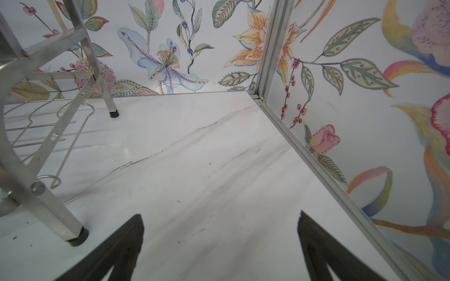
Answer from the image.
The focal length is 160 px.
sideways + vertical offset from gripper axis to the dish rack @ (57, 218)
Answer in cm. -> 14.0 to the left, 3.7 down
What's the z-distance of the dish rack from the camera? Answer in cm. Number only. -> 13.8
